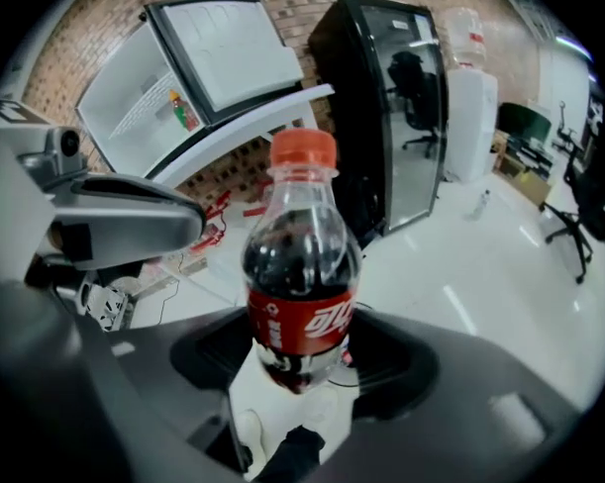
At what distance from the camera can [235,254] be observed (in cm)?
52.0

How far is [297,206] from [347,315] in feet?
0.187

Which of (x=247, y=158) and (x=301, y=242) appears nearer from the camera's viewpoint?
(x=301, y=242)

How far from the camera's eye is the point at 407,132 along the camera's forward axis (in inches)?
16.14

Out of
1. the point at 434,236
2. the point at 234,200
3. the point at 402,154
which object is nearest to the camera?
the point at 402,154

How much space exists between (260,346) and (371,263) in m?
0.770

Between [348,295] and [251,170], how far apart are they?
0.903 m

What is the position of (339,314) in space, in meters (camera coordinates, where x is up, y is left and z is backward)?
(-0.033, -0.017, -0.063)

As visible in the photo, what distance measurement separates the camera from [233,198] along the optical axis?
873mm

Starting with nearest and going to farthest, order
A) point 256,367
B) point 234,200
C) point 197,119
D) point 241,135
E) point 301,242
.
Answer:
1. point 301,242
2. point 241,135
3. point 197,119
4. point 256,367
5. point 234,200

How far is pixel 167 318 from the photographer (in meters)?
0.966

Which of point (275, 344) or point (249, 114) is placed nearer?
point (275, 344)

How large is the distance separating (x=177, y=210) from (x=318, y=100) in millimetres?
912

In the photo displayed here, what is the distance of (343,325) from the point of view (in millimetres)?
69

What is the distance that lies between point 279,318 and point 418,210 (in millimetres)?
957

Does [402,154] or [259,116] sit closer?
[259,116]

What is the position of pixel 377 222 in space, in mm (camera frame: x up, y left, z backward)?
(92, -363, -673)

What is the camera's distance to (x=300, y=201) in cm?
6.0

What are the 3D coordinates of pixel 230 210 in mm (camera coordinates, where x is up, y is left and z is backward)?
(154, 357, -682)

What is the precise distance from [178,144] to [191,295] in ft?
3.946

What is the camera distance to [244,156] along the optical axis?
28.57 inches

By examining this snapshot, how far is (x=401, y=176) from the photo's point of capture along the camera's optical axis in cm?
54.2

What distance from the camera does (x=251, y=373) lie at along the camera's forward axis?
55.5cm
